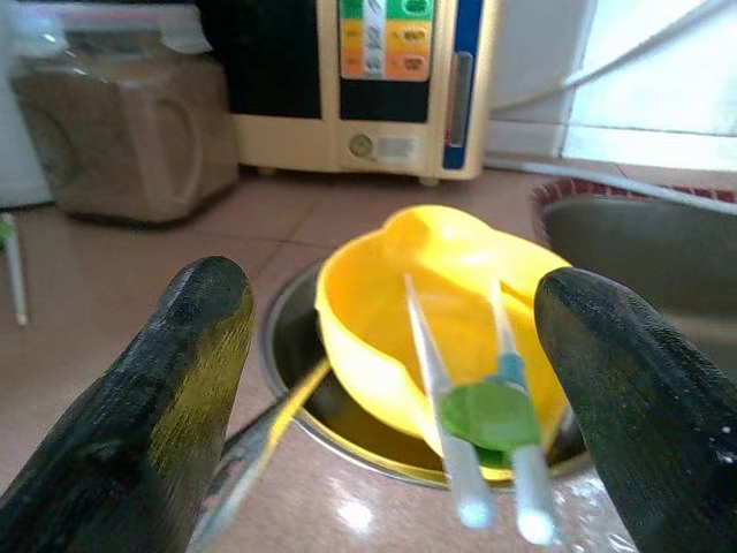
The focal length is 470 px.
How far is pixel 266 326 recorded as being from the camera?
20.6 centimetres

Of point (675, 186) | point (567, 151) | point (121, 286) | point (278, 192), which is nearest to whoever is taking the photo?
point (121, 286)

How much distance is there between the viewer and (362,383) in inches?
6.36

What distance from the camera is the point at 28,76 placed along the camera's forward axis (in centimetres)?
28.9

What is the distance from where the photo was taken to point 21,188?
0.350m

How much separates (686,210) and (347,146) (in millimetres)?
322

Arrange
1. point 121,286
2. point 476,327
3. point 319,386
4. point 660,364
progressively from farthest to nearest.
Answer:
point 121,286 > point 476,327 > point 319,386 > point 660,364

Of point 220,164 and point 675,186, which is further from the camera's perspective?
point 675,186

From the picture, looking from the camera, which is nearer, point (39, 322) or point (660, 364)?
point (660, 364)

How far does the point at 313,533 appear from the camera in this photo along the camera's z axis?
15.8 cm

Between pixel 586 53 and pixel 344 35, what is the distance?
27.0 cm

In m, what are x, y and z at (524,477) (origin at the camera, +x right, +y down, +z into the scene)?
(0.031, 0.041, 0.094)

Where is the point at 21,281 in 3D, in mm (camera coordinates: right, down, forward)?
(-211, 3, 275)

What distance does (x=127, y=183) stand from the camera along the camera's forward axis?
12.38 inches

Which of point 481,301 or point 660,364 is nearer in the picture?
point 660,364

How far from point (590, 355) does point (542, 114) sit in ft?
1.571

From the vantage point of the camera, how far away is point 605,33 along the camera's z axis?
1.488 ft

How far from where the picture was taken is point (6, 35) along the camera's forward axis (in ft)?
0.936

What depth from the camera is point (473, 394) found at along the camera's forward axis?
4.77 inches

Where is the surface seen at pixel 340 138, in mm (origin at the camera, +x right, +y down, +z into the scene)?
(-27, -113, 381)

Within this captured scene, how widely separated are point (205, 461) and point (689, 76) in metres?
0.562

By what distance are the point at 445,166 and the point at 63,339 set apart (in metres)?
0.290

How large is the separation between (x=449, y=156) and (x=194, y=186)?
7.89 inches
